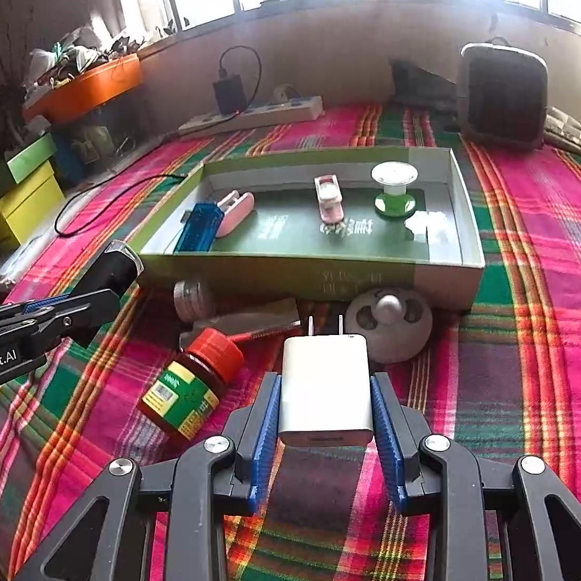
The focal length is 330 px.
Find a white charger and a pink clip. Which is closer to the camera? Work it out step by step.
White charger: at (325, 383), depth ≈ 11.3 cm
Pink clip: at (238, 207), depth ≈ 25.9 cm
Comparison: 11.3 < 25.9
Closer to the camera: white charger
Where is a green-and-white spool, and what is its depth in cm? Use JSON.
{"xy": [393, 203], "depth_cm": 24.2}
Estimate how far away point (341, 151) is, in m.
0.268
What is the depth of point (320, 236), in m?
0.238
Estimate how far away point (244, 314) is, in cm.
18.8
